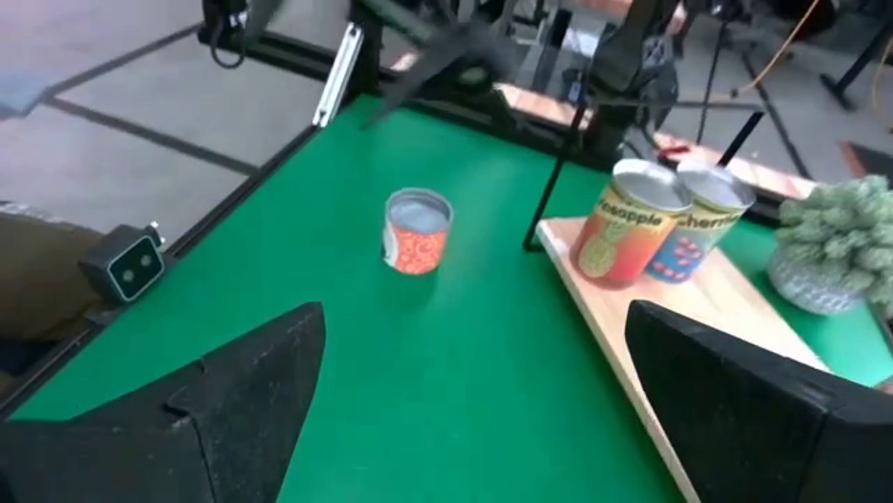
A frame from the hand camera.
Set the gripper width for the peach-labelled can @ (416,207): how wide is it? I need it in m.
0.058

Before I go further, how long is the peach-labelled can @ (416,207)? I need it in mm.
83

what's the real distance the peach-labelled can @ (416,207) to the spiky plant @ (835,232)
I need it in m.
0.422

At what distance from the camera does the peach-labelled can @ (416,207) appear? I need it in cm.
44.1

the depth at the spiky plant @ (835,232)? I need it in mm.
455

